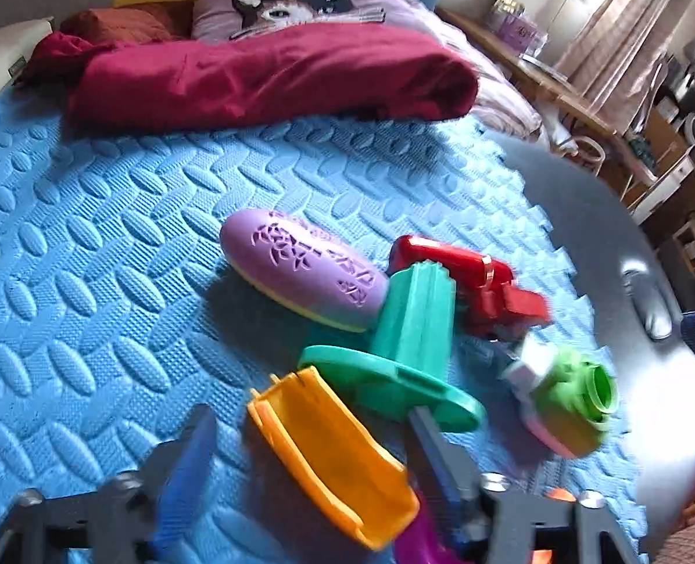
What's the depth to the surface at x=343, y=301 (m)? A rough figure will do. roughly 0.14 m
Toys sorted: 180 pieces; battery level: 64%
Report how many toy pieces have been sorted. 180 pieces have been sorted.
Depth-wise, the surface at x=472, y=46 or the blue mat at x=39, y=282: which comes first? the blue mat at x=39, y=282
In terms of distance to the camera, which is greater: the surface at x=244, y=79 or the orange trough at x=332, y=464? the surface at x=244, y=79
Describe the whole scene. Several colourful plastic toys, including purple, green, red and orange pieces, lie in a pile on a textured blue foam mat. A dark red cloth and a pillow with a cat-like face are behind them, and a cluttered wooden surface and a curtain are in the background. The dark jaws of a gripper reach in from the bottom edge.
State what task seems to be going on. The gripper seems to be about to pick up one of the plastic toys.
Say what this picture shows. It shows a gripper over a small pile of bright plastic toys on a padded mat, with bedding behind them.
